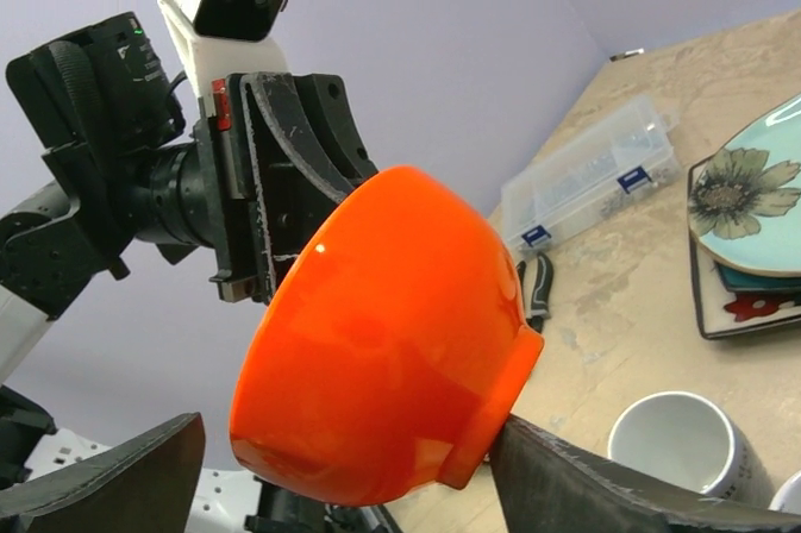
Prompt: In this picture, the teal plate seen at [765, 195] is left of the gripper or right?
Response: right

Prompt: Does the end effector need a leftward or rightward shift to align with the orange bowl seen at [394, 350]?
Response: right

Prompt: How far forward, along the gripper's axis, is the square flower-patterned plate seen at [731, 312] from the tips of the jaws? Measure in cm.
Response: 18.6

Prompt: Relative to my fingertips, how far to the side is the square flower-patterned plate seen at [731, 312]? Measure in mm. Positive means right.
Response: +291

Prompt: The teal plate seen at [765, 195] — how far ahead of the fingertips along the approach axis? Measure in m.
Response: 0.261

